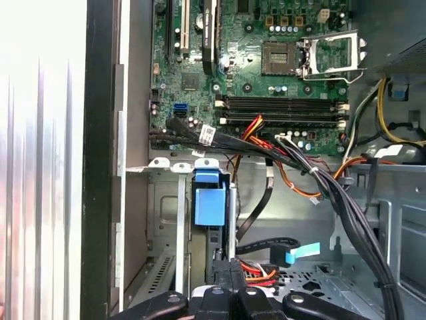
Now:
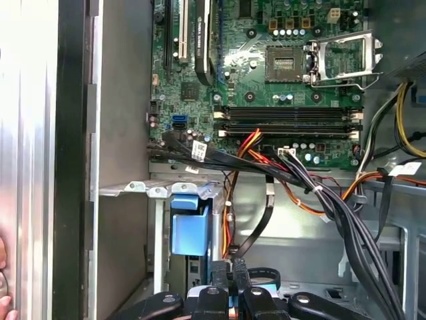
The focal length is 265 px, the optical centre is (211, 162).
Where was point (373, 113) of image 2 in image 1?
[356, 105]
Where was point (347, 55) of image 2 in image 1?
[334, 52]
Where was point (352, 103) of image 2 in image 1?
[338, 95]
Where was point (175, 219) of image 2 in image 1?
[198, 192]
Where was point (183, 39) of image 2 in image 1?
[185, 30]
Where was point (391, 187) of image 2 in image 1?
[376, 167]
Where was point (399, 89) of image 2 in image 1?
[379, 84]
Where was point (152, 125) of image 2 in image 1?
[154, 112]
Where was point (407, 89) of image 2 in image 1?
[385, 84]
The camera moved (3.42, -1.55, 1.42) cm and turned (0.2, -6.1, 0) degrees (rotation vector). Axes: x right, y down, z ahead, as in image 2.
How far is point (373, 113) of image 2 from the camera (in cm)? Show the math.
In image 1: (356, 105)
Lens distortion: small
Corrected for the turn = (356, 105) rotated by (-0.2, 6.1, 0) degrees = (395, 102)
Parallax in x = 395 - 373 = 22 px
Pixels from centre = 395 - 211 = 184 px
Depth = (focal length × move right - pixels from centre × move ahead) / parallax = (265 × 3.42 - 184 × 1.42) / 22 = (906.3 - 261.28) / 22 = 645.02 / 22 = 29.3 cm
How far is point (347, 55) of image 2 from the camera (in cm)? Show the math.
In image 1: (334, 52)
Lens distortion: small
Corrected for the turn = (334, 52) rotated by (-0.2, 6.1, 0) degrees = (370, 47)
Parallax in x = 370 - 347 = 23 px
Pixels from centre = 370 - 211 = 159 px
Depth = (focal length × move right - pixels from centre × move ahead) / parallax = (265 × 3.42 - 159 × 1.42) / 23 = (906.3 - 225.78) / 23 = 680.52 / 23 = 29.6 cm
